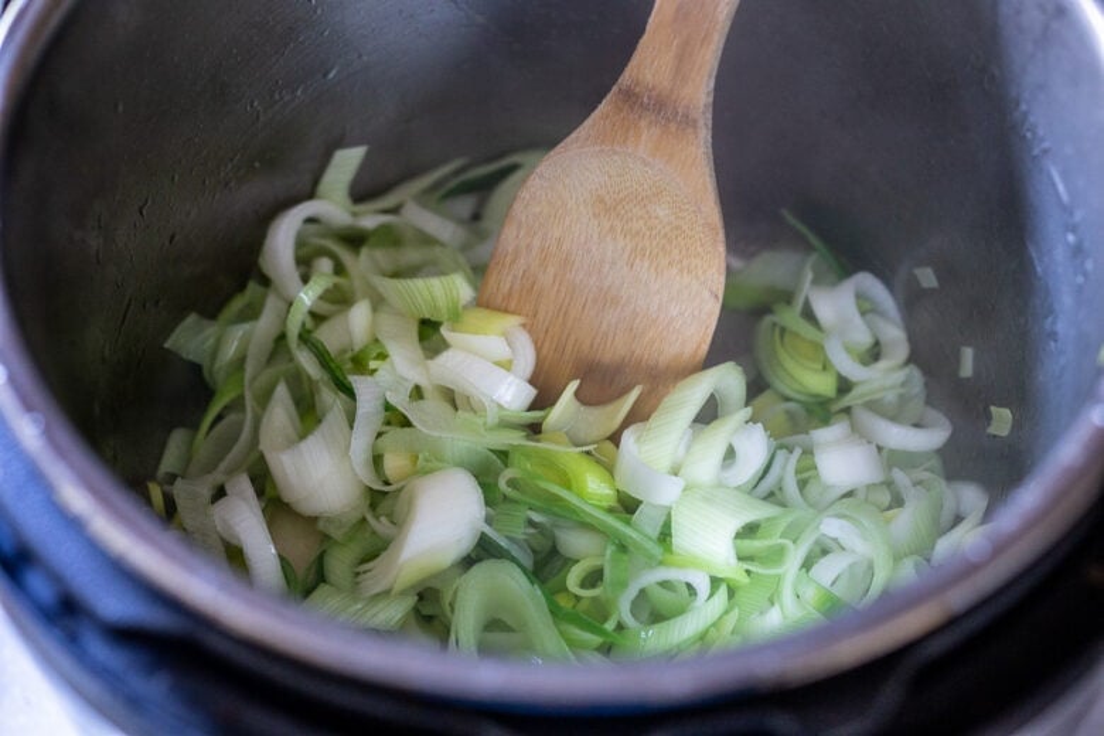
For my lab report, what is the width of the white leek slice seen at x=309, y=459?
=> The white leek slice seen at x=309, y=459: about 0.8 inches.
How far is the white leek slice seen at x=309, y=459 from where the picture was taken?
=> Somewhere near 16.6 inches.
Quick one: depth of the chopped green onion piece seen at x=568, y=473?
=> Roughly 16.6 inches.
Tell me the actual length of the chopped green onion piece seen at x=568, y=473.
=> I'd say 1.0 inches.
